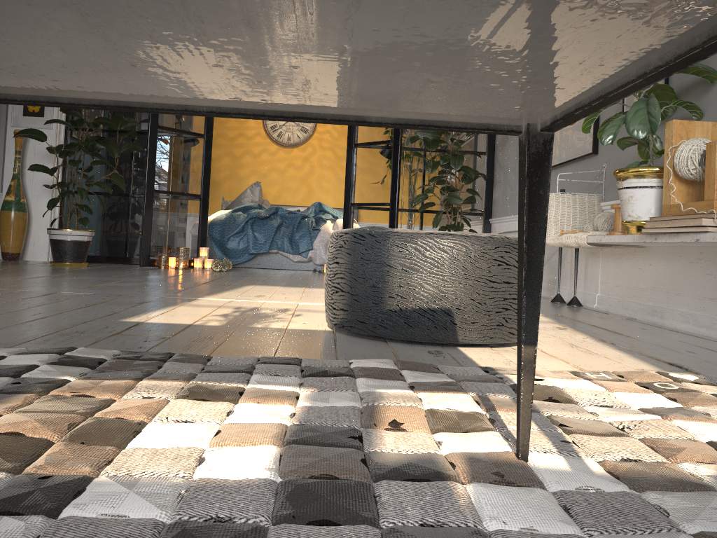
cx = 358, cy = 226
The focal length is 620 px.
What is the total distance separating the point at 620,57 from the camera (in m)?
0.52

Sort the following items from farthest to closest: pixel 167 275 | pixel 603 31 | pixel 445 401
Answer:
pixel 167 275, pixel 445 401, pixel 603 31

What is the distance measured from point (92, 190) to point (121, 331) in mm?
4285

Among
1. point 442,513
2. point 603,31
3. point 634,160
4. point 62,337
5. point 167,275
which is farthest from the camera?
point 167,275

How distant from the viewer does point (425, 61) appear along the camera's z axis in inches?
21.8

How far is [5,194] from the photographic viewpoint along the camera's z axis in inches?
207

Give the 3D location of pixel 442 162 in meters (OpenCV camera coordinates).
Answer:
(0.71, -0.55, 5.24)

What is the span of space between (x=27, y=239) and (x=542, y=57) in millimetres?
5855

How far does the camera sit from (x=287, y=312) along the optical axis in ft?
8.23

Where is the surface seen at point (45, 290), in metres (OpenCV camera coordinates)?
(-1.47, 0.30, 2.90)

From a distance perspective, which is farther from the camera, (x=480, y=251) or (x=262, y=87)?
(x=480, y=251)

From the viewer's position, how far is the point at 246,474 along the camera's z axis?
712mm

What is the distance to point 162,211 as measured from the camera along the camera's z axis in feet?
17.6

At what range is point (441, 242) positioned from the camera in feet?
5.93

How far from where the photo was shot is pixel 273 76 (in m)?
0.63

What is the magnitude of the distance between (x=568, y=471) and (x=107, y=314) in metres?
1.81

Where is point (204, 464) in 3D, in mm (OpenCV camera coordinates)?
(-184, 284, 742)

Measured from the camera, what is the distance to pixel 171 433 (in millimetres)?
854

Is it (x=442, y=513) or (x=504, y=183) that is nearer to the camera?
(x=442, y=513)

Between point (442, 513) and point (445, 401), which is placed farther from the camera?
point (445, 401)

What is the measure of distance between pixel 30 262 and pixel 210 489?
5.22 metres

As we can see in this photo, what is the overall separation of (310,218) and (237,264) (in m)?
0.88

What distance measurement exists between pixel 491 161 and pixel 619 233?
10.5 feet
